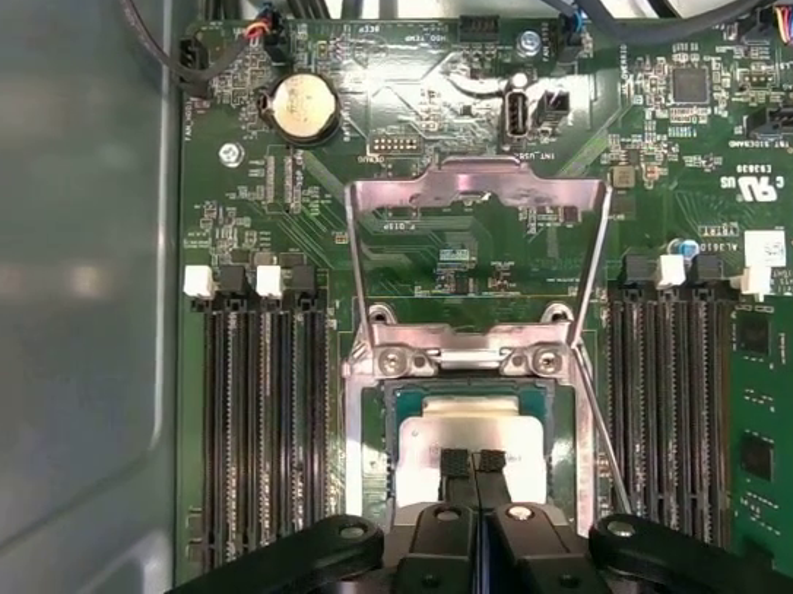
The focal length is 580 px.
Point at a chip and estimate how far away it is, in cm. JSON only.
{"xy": [688, 79], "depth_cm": 18.5}
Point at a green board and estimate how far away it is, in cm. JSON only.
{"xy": [663, 120], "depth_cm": 18.4}
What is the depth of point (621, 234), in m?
0.18
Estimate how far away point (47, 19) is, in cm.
12.3
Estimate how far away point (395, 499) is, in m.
0.17
